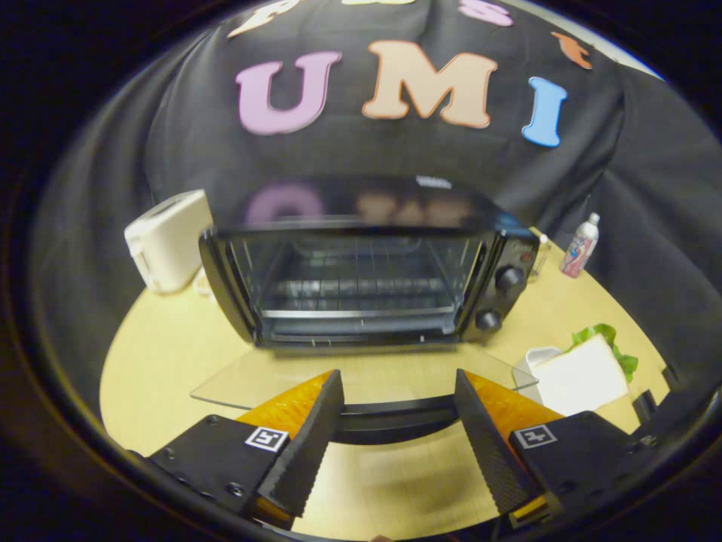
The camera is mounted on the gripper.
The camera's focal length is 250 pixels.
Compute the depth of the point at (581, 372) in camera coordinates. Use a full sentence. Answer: The distance from the camera to the point at (581, 372) is 169 mm.
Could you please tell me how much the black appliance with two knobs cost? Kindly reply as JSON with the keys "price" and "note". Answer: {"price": null, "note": "The price can't be determined from the photo."}
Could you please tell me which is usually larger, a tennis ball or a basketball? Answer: A basketball is larger than a tennis ball.
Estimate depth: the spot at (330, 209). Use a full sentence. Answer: The z-distance from the camera to the spot at (330, 209) is 222 mm.
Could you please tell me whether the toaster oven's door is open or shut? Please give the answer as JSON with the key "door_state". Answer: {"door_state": "open"}
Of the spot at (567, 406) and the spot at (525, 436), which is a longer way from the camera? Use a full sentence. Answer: Of the spot at (567, 406) and the spot at (525, 436), the one sitting further away is the spot at (567, 406).
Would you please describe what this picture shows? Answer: A gripper's two jaws reach toward a black toaster oven on a light wooden table, with a few other items around it and colourful letters on a dark cloth behind.
